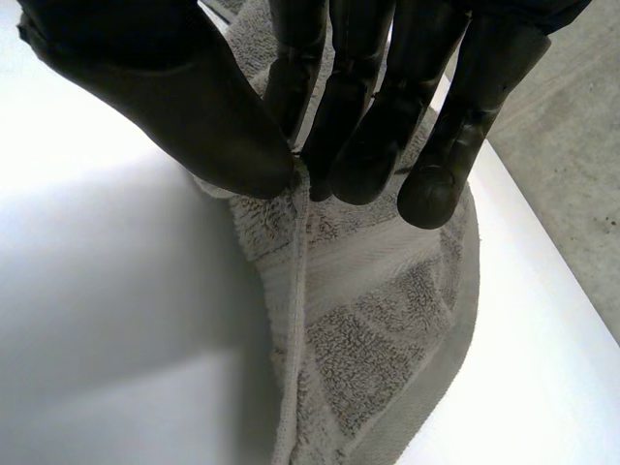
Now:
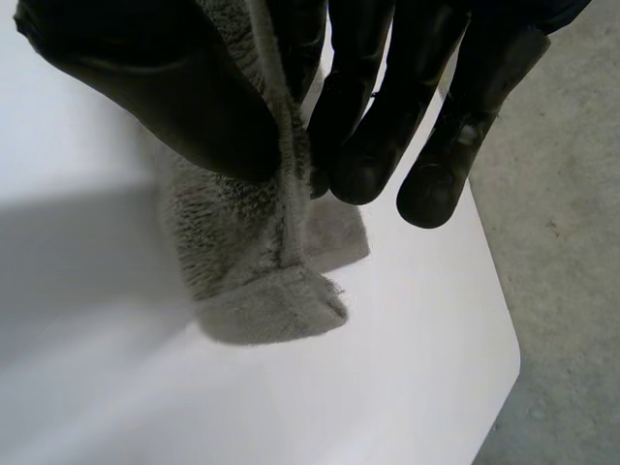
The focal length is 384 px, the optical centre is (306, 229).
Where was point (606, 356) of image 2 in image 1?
out of view
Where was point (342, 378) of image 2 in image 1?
out of view
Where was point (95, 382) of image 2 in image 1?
out of view
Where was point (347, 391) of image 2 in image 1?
out of view
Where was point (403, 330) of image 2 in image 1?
out of view
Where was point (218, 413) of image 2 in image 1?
out of view
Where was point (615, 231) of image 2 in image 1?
out of view
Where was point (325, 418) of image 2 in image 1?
out of view
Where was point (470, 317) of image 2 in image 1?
out of view
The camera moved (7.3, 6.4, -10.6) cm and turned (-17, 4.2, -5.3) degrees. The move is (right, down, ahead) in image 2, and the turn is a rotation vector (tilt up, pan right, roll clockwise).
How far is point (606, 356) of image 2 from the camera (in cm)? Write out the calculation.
In image 1: out of view, so can't triangulate
Depth ≈ 60.8 cm
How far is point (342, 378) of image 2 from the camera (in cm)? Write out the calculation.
In image 1: out of view, so can't triangulate
Depth ≈ 36.5 cm
